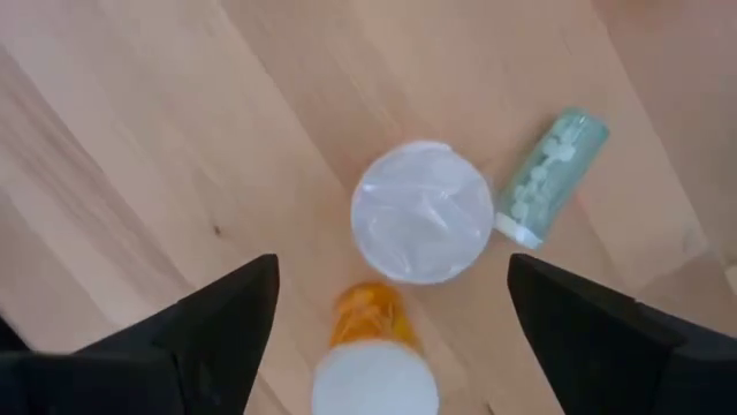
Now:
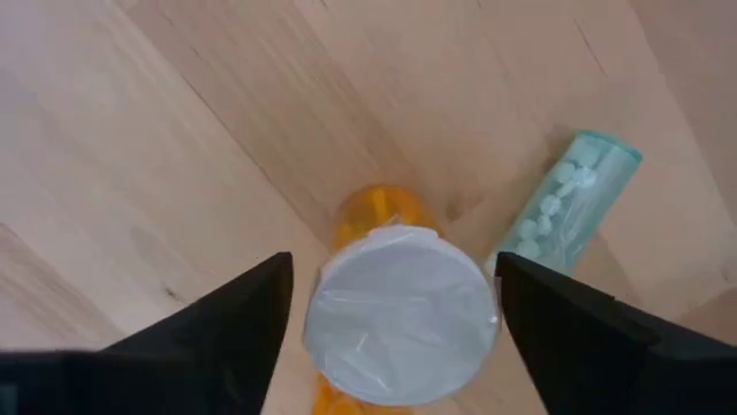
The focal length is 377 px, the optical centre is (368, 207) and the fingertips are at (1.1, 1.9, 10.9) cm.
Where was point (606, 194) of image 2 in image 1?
[580, 162]
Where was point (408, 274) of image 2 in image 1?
[429, 170]
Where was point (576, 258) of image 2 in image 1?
[555, 213]
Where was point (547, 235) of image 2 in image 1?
[535, 197]
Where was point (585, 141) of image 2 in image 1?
[566, 121]
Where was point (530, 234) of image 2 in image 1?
[521, 197]
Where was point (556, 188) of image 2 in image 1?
[543, 159]
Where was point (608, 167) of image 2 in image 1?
[583, 142]
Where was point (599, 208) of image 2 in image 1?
[574, 172]
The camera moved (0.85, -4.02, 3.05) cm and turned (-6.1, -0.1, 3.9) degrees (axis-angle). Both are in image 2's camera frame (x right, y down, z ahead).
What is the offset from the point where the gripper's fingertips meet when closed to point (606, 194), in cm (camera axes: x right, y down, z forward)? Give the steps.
In image 1: (580, 162)
Lens distortion: small
Without the rotation = (580, 162) rotated by (6.1, 0.1, -3.9) degrees = (580, 106)
Shift in y = 106 - 194 = -88 px
Pixels from centre = 106 - 207 = -101 px
Depth = (focal length * move down - pixels from centre * move ahead) / shift = (377 * (-4.02) - (-101) * 3.05) / (-88) = (-1515.54 - (-308.05)) / (-88) = -1207.49 / (-88) = 13.7 cm
Right of the camera = (x - centre x) * depth / focal length = (606 - 368) * 13.7 / 377 = 8.6 cm
Down from the camera = (y - centre y) * depth / focal length = (194 - 207) * 13.7 / 377 = -0.5 cm
Offset = (right, down, depth) - fingertips = (8.6, -0.5, 13.7) - (1.1, 1.9, 10.9) = (7.5, -2.4, 2.8) cm
Between the fingers? no
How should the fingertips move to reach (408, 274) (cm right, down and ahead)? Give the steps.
In image 1: (429, 170)
Lens distortion: small
Without the rotation = (429, 170) rotated by (6.1, 0.1, -3.9) degrees = (427, 125)
Shift in y = 125 - 274 = -149 px
Pixels from centre = 125 - 207 = -82 px
Depth = (focal length * move down - pixels from centre * move ahead) / shift = (377 * (-4.02) - (-82) * 3.05) / (-149) = (-1515.54 - (-250.1)) / (-149) = -1265.44 / (-149) = 8.5 cm
Right of the camera = (x - centre x) * depth / focal length = (408 - 368) * 8.5 / 377 = 0.9 cm
Down from the camera = (y - centre y) * depth / focal length = (274 - 207) * 8.5 / 377 = 1.5 cm
Offset = (right, down, depth) - fingertips = (0.9, 1.5, 8.5) - (1.1, 1.9, 10.9) = (-0.2, -0.4, -2.4) cm
Between the fingers? maybe
